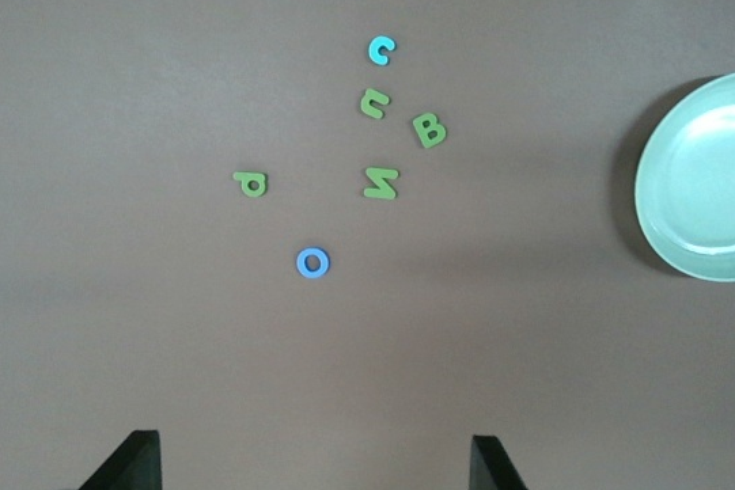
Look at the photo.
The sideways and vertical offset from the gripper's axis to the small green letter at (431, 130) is 4 inches to the right and 6 inches up.
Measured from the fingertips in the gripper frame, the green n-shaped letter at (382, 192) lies 2 inches to the right, 4 inches up and 15 inches forward.
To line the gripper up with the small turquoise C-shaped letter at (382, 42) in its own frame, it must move 9 inches up.
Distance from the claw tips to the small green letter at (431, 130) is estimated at 16 inches.
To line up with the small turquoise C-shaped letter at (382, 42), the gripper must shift right.
